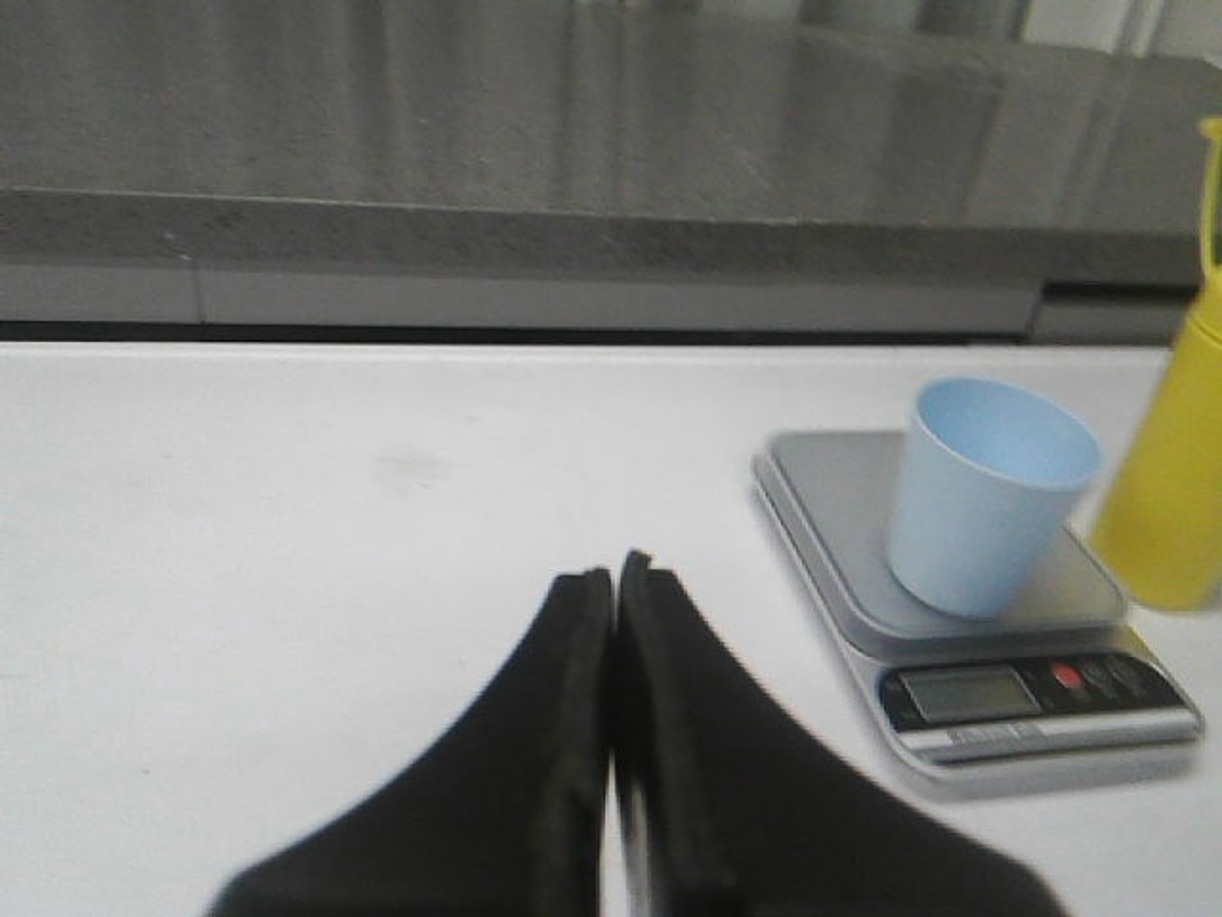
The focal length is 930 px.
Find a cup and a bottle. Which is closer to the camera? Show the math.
Cup: at (1024, 453), depth ≈ 42.1 cm
Bottle: at (1156, 533), depth ≈ 47.7 cm
Comparison: 42.1 < 47.7
Closer to the camera: cup
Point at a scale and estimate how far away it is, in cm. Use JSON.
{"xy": [1045, 692], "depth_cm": 40.8}
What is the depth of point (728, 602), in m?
0.457
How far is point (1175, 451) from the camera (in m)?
0.458
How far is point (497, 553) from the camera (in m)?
0.467
